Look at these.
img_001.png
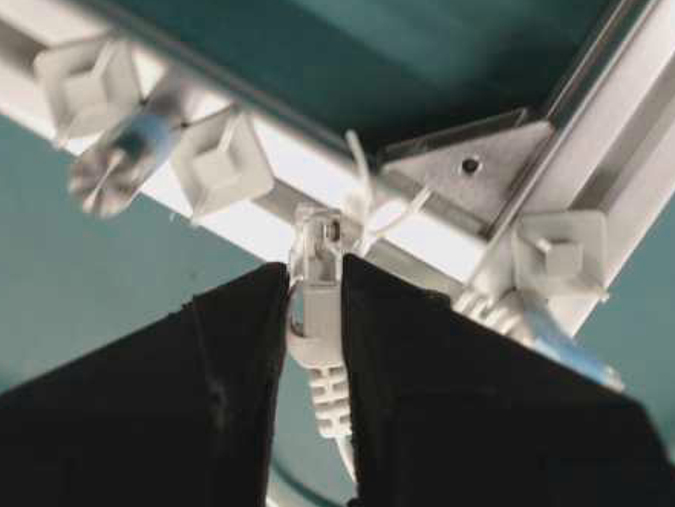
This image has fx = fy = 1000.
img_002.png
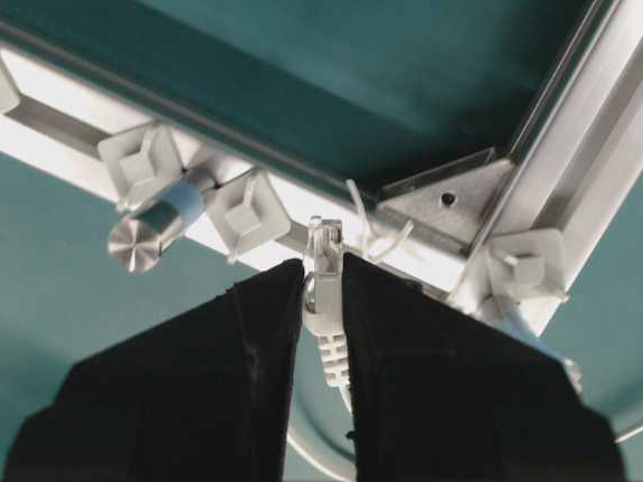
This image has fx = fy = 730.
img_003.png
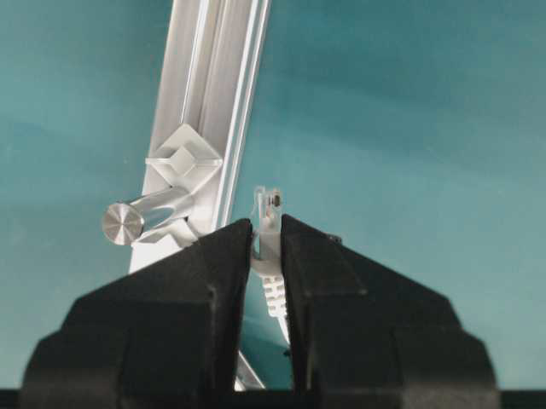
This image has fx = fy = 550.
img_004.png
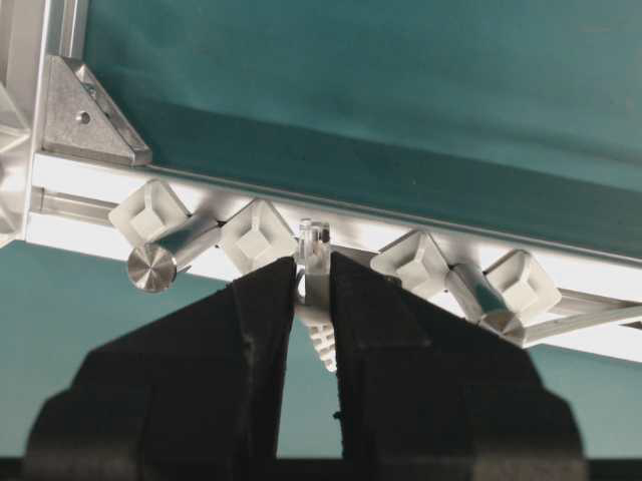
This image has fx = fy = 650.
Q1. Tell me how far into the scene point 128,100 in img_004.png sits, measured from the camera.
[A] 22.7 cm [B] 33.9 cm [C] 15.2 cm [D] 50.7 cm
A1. A

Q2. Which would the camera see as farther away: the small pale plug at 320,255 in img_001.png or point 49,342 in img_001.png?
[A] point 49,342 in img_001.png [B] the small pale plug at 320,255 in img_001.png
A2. A

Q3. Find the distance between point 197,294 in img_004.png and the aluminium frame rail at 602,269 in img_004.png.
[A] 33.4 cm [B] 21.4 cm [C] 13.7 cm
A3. C

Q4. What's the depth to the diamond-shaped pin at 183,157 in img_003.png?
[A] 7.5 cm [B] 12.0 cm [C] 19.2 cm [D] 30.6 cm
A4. C

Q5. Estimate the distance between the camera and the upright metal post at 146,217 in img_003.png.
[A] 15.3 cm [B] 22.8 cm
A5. A

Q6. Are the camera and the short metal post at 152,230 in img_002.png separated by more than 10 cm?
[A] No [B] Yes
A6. B

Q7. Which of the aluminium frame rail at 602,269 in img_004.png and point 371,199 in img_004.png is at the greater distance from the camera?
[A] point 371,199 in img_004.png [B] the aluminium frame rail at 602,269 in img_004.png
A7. A

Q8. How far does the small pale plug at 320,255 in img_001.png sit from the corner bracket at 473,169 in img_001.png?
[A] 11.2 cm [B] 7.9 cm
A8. B

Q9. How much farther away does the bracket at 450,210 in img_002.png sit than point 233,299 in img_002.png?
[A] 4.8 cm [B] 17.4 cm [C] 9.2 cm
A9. C

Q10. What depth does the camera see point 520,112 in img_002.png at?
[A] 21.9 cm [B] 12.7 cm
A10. A

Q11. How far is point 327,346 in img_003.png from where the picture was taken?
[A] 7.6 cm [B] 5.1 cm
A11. A

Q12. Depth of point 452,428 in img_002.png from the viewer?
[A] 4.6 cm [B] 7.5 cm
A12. B

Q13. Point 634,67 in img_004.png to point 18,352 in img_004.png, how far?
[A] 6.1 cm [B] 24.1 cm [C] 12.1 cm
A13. B

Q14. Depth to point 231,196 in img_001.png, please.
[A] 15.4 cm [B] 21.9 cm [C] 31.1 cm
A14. B

